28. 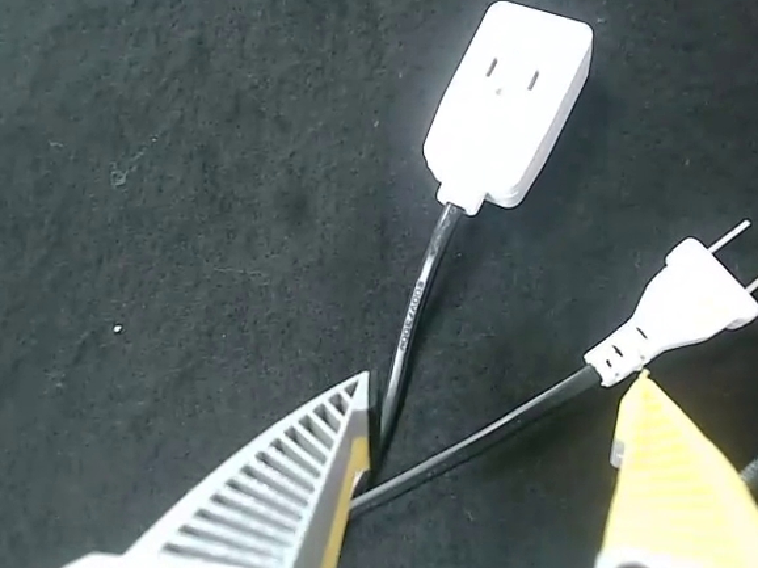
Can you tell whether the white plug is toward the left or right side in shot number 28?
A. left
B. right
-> B
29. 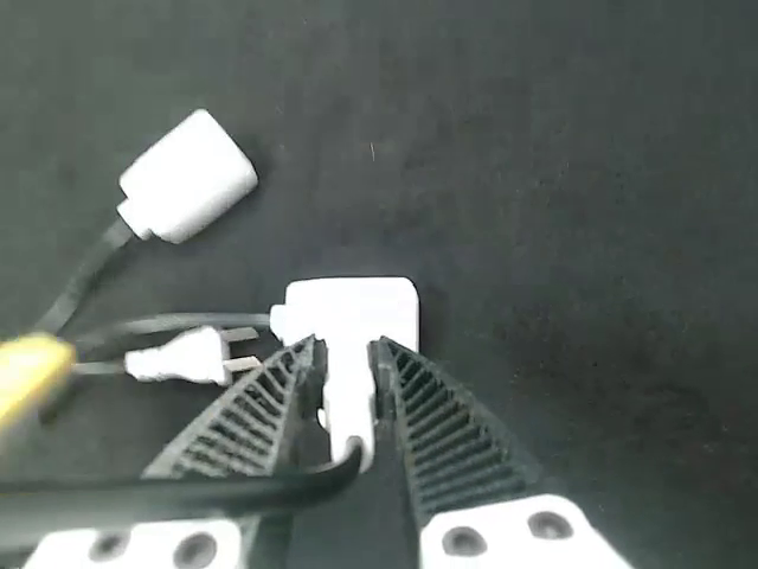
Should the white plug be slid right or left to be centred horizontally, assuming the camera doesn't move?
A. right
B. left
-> A
